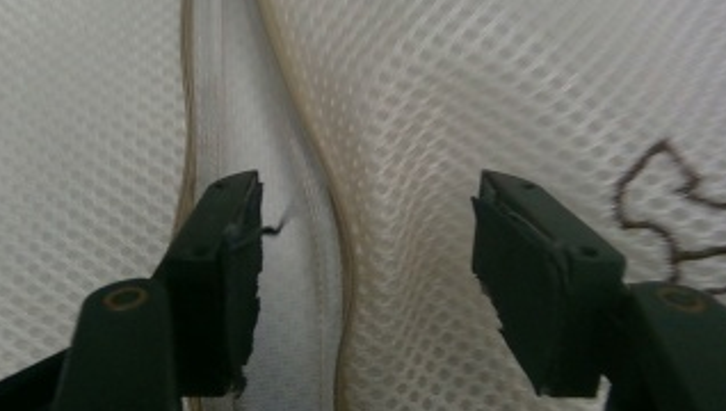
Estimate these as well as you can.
Along the viewing direction, how far away is pixel x=535, y=176? Use a full sentence.
The camera sees pixel x=535, y=176 at a depth of 108 mm.
For this image, determine the depth of pixel x=686, y=364. Use a full sentence.
The distance between the lens and pixel x=686, y=364 is 58 mm.
Pixel x=361, y=60 — depth? Use a full sentence.
The z-distance from the camera to pixel x=361, y=60 is 123 mm.
Estimate the camera's range to pixel x=55, y=254. Use a full sentence.
Looking through the camera, pixel x=55, y=254 is about 121 mm away.
Range to pixel x=348, y=247? Use a full sentence.
In this image, the depth of pixel x=348, y=247 is roughly 121 mm.
